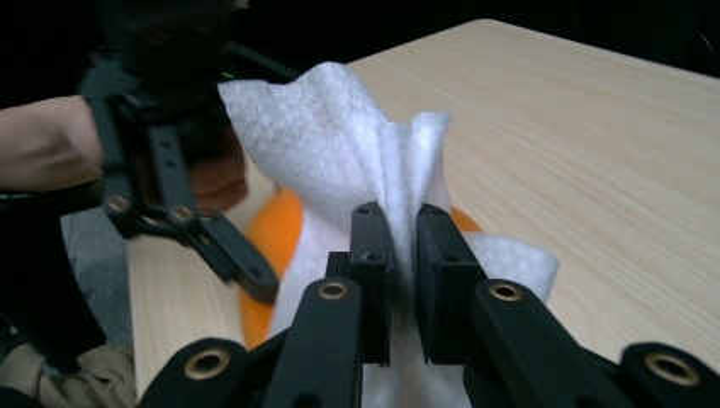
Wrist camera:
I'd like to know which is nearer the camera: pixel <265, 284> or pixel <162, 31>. Pixel <265, 284>
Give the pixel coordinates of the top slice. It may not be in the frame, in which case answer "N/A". N/A
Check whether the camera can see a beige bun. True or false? False
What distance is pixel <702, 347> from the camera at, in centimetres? 19.8 centimetres
